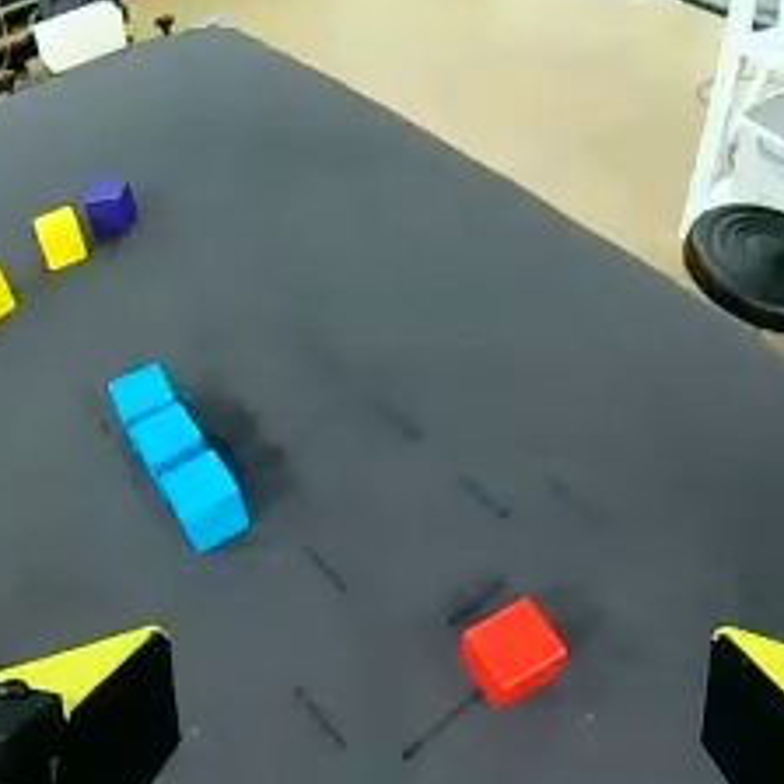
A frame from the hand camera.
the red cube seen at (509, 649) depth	10.9 inches
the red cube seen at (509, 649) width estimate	1.4 inches
